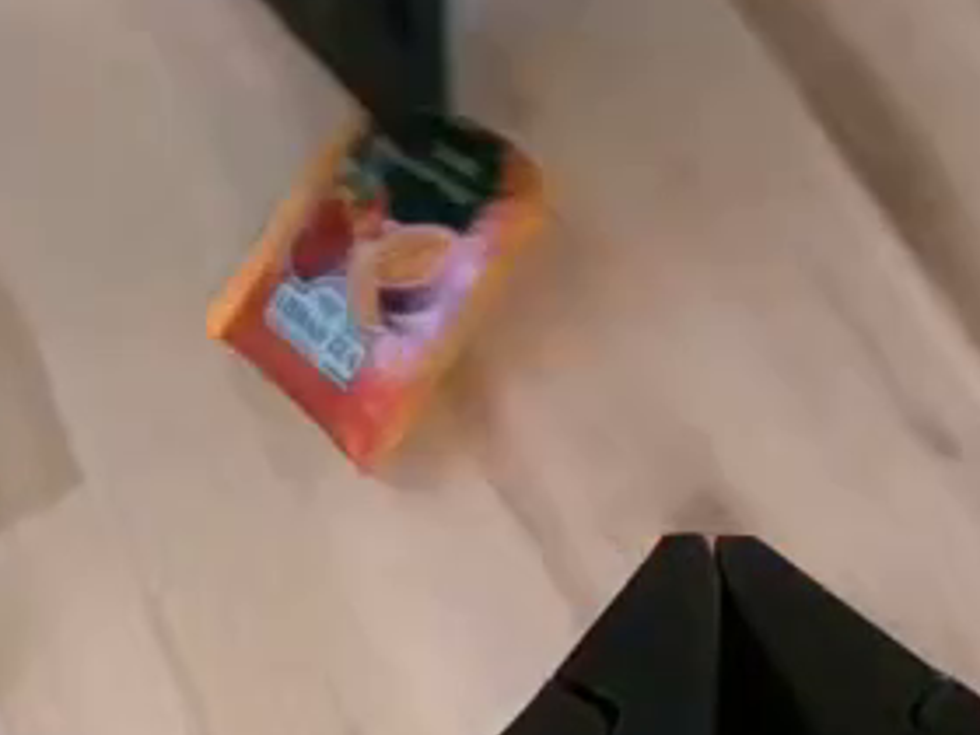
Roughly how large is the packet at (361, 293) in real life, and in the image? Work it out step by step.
Actual span: about 6.9 cm
Edge pixels: (290, 396), (478, 126)
Span in pixels = sqrt((478 - 290)^2 + (396 - 126)^2) = 329 px
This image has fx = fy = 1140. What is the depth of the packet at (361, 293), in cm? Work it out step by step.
Distance from the camera = focal length * actual span / span in pixels = 1140 * 6.9 / 329 = 23.9 cm
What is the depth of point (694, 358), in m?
0.233
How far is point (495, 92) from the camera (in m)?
0.259
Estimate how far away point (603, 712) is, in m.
0.069
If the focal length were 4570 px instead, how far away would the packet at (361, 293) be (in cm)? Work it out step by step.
Distance from the camera = focal length * actual span / span in pixels = 4570 * 6.9 / 329 = 95.8 cm
